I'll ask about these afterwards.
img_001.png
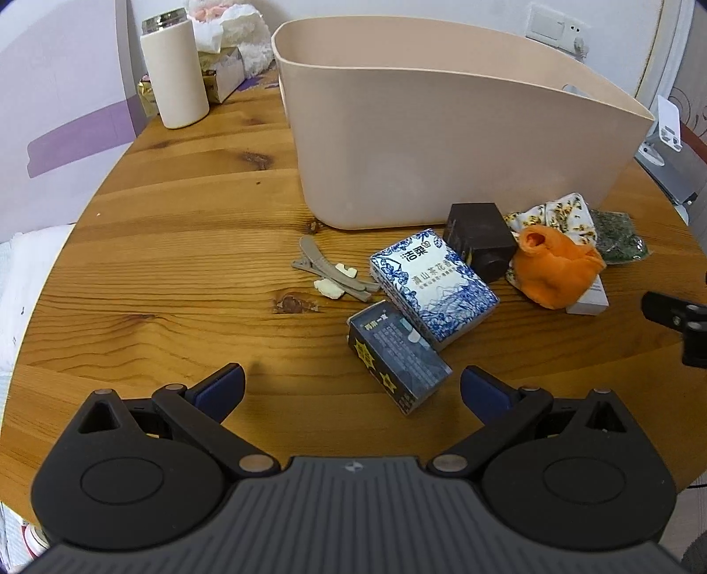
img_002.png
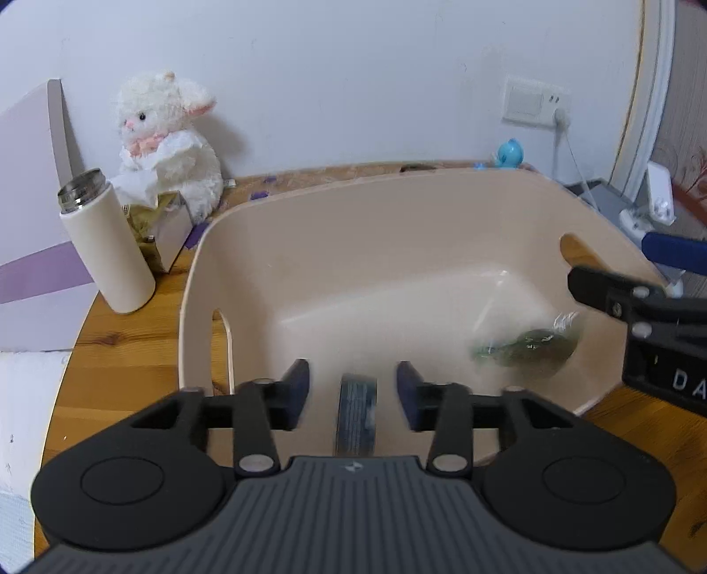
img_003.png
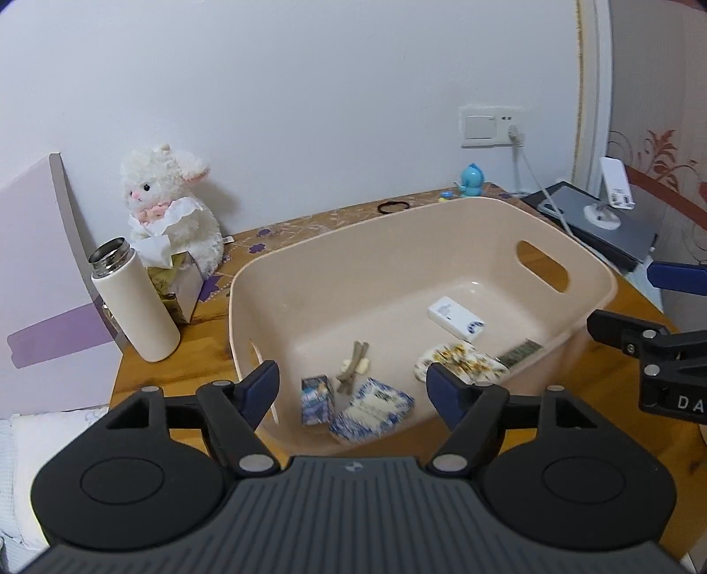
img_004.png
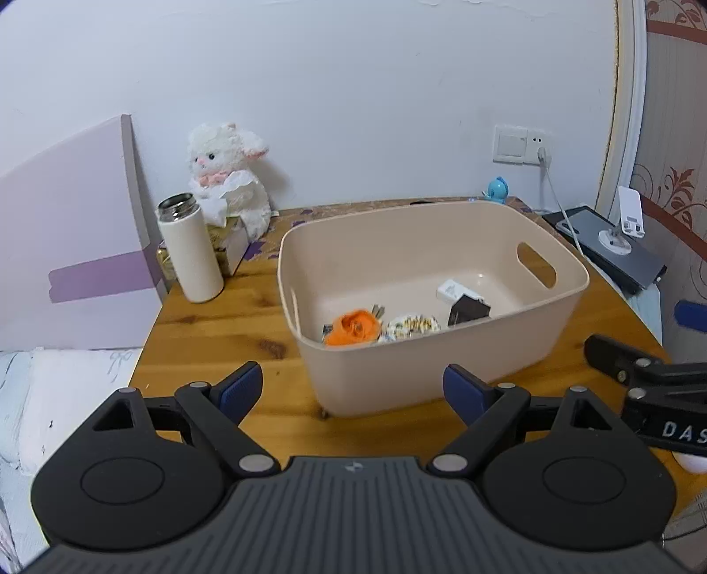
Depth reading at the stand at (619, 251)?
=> Roughly 58.5 centimeters.
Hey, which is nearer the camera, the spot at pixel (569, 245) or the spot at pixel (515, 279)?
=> It's the spot at pixel (515, 279).
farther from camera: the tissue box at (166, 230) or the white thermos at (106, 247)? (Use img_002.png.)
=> the tissue box
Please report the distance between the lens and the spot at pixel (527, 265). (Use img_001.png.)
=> I'd estimate 17.4 centimeters.
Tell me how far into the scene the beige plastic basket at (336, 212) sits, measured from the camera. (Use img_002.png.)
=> 25.0 centimeters.
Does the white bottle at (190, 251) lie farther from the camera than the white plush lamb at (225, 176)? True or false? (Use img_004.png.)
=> false
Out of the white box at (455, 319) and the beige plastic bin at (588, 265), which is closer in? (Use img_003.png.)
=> The closer one is the beige plastic bin.
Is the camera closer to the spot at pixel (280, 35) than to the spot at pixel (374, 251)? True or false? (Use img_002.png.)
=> false
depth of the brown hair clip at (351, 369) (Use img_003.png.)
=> 32.1 centimeters.
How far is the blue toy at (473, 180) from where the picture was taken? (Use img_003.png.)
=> Roughly 58.5 centimeters.
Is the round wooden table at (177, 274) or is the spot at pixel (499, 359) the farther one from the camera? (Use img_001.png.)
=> The round wooden table at (177, 274).
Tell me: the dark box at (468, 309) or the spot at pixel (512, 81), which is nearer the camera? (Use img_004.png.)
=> The dark box at (468, 309) is closest.
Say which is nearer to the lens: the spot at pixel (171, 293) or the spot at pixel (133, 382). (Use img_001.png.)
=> The spot at pixel (133, 382).
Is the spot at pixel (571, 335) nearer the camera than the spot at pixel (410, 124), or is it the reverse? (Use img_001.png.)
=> The nearer one is the spot at pixel (410, 124).
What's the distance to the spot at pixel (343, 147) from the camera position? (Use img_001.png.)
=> I'd estimate 15.8 centimeters.
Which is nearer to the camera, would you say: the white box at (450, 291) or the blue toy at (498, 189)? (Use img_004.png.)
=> Looks like the white box.
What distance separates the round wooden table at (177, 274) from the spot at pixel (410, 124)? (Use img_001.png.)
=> approx 17.6 centimeters
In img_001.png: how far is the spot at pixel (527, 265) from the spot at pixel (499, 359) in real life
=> About 5.7 centimeters apart.
